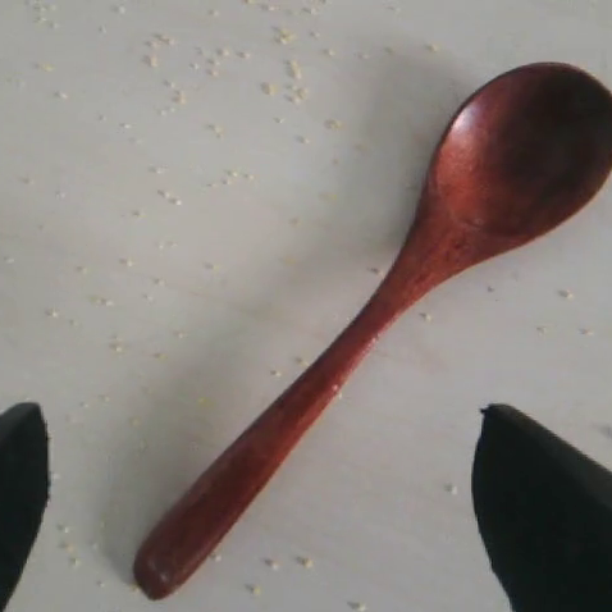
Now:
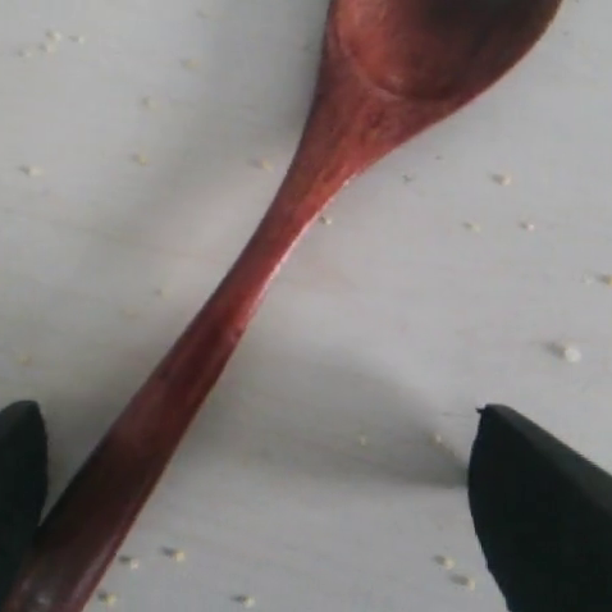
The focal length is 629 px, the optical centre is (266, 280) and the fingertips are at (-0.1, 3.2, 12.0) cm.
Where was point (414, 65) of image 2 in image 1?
[490, 208]
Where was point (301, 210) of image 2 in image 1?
[396, 302]
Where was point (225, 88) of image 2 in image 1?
[349, 214]
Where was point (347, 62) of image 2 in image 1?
[440, 200]
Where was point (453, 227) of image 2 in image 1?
[526, 329]
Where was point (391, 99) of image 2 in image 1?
[470, 230]
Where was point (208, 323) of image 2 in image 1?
[317, 373]
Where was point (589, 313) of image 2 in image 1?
out of view
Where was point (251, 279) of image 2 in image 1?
[353, 346]
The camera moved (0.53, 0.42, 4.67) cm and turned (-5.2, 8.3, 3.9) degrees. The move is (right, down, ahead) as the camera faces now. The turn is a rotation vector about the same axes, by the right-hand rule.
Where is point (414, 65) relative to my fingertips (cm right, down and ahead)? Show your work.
Match in image 1: (490, 208)
Lens distortion: small
Corrected for the turn = (490, 208) rotated by (5.2, -8.3, -3.9) degrees = (387, 142)
Shift in y = 142 - 65 = 77 px
Pixels from centre = 142 - 280 = -138 px
Depth = (focal length * move down - pixels from centre * move ahead) / shift = (629 * 0.42 - (-138) * 4.67) / 77 = (264.18 - (-644.46)) / 77 = 908.64 / 77 = 11.8 cm
Right of the camera = (x - centre x) * depth / focal length = (414 - 266) * 11.8 / 629 = 2.8 cm
Down from the camera = (y - centre y) * depth / focal length = (65 - 280) * 11.8 / 629 = -4.0 cm
Offset = (right, down, depth) - fingertips = (2.8, -4.0, 11.8) - (-0.1, 3.2, 12.0) = (2.9, -7.2, -0.2) cm
Would closing now pinch that exact spot? no
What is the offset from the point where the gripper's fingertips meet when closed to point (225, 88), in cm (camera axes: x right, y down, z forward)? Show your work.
Match in image 1: (349, 214)
Lens distortion: small
Corrected for the turn = (349, 214) rotated by (5.2, -8.3, -3.9) degrees = (251, 154)
Shift in y = 154 - 88 = 66 px
Pixels from centre = 154 - 280 = -126 px
Depth = (focal length * move down - pixels from centre * move ahead) / shift = (629 * 0.42 - (-126) * 4.67) / 66 = (264.18 - (-588.42)) / 66 = 852.6 / 66 = 12.9 cm
Right of the camera = (x - centre x) * depth / focal length = (225 - 266) * 12.9 / 629 = -0.8 cm
Down from the camera = (y - centre y) * depth / focal length = (88 - 280) * 12.9 / 629 = -3.9 cm
Offset = (right, down, depth) - fingertips = (-0.8, -3.9, 12.9) - (-0.1, 3.2, 12.0) = (-0.7, -7.1, 0.9) cm
Would closing now pinch that exact spot? no
